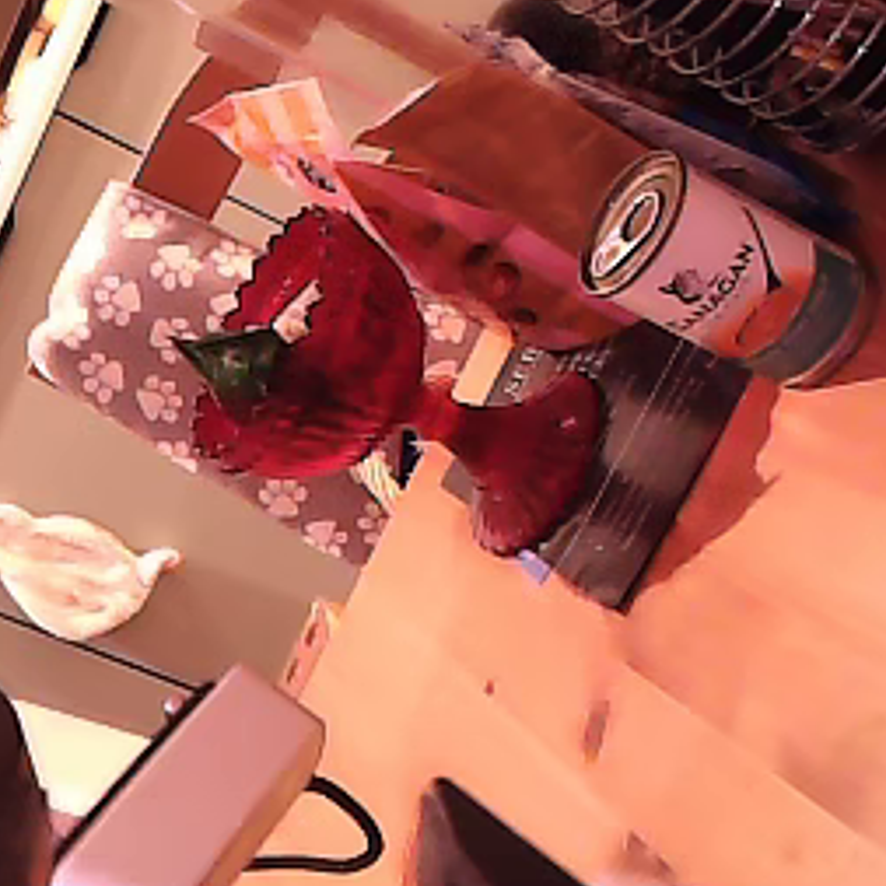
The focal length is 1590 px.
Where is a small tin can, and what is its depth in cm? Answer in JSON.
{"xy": [688, 253], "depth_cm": 53.7}
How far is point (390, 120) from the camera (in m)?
0.609
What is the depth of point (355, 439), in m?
0.682
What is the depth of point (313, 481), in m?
1.074
